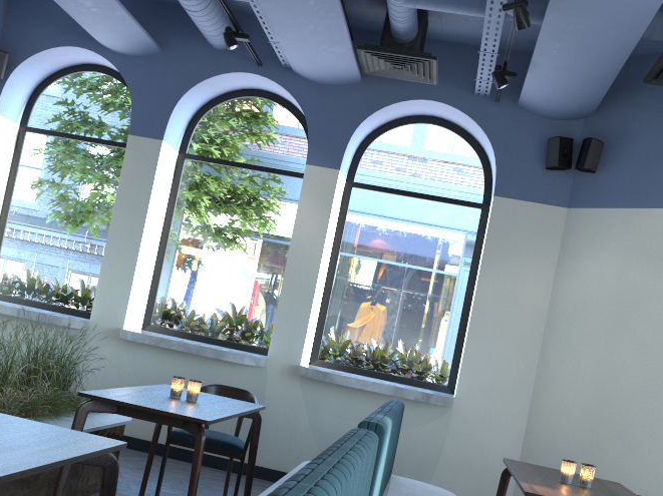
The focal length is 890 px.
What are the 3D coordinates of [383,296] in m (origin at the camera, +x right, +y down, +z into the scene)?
(0.46, 0.43, 7.90)

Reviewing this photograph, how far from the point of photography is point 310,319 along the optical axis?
7.49 m

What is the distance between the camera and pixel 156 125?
783 centimetres

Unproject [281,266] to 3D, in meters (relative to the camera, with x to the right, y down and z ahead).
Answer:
(-0.46, 0.16, 8.04)

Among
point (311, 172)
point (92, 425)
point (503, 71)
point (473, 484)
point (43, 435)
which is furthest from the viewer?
point (311, 172)

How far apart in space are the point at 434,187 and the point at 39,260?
3.75m

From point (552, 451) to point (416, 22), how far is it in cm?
341

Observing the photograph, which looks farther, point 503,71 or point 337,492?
point 503,71

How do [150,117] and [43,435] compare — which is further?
[150,117]

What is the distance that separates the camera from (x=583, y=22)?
212 inches

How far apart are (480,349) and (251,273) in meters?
2.19

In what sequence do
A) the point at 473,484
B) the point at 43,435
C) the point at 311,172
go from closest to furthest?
the point at 43,435 → the point at 473,484 → the point at 311,172

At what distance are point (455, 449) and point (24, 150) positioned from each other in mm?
4893

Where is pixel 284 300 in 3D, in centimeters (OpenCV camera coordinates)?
(-40, 44, 750)

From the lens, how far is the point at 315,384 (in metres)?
7.38

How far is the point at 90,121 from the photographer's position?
843cm

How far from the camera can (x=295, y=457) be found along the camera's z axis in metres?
7.32

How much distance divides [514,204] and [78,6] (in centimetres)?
377

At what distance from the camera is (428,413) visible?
7.23 metres

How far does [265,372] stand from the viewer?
7437 mm

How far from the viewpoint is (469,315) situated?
7.61 meters

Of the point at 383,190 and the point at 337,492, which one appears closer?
the point at 337,492

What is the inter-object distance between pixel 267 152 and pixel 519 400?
3138 millimetres
